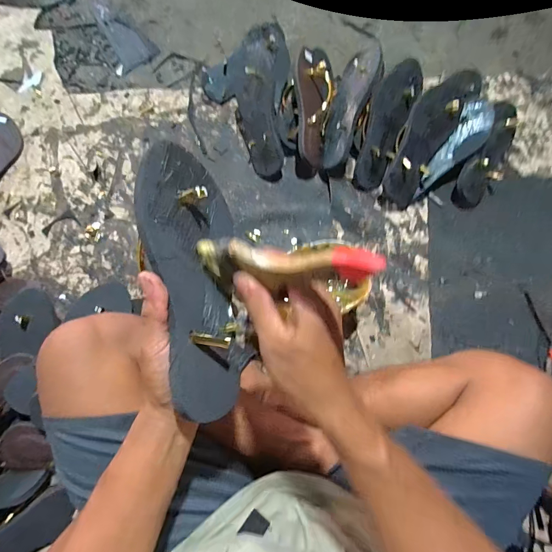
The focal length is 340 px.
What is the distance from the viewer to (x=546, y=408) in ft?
1.255

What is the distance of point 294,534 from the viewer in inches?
14.76

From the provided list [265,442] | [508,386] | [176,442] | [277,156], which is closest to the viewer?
[176,442]

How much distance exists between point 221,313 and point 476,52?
0.922m

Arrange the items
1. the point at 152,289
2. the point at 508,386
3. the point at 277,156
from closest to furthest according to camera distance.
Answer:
the point at 152,289 < the point at 508,386 < the point at 277,156

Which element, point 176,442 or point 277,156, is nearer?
point 176,442

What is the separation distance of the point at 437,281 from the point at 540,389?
0.275 m

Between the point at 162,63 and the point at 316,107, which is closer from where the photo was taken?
the point at 316,107

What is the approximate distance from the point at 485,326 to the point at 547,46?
70.8 cm

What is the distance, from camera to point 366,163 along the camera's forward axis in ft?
2.158

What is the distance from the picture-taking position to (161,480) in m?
0.291

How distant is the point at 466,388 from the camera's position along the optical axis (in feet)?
1.399

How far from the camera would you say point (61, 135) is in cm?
72.4

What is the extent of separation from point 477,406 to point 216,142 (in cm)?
66.8

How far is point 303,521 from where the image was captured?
391mm

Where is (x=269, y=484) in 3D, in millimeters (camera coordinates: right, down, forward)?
(-8, 253, 406)

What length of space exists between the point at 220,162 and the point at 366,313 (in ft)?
1.434

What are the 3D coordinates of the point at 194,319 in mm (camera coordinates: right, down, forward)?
(-71, 38, 290)

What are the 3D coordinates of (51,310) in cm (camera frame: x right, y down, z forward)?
(-38.8, 5.9, 57.9)

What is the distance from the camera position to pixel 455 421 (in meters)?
0.412

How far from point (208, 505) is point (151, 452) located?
0.136 meters

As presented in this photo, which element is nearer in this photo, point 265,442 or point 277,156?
point 265,442

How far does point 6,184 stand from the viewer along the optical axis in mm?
692
